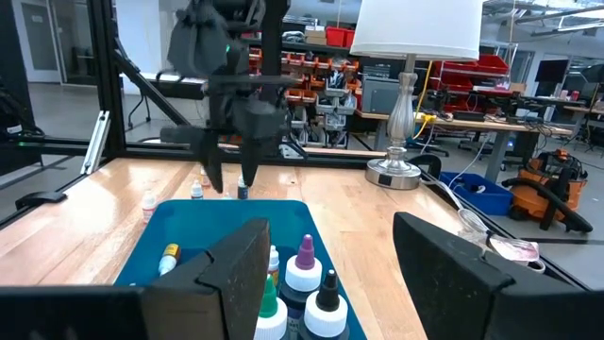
Along the approach vector, what's the offset from the TCP to the small bottle near (164, 263)? [centimetres]
19.3

by how far is the white cap near (324, 322) above or below the gripper axis in the wrist cam image
[centimetres]
down by 9.9

The small bottle near (164, 263) is the target. How far do I shift sideways and vertically to align? [centimetres]
left by 16.9; down by 16.5

From the fingertips, how far forward (along the gripper axis) is the white cap near (324, 322)? [centimetres]
4.8

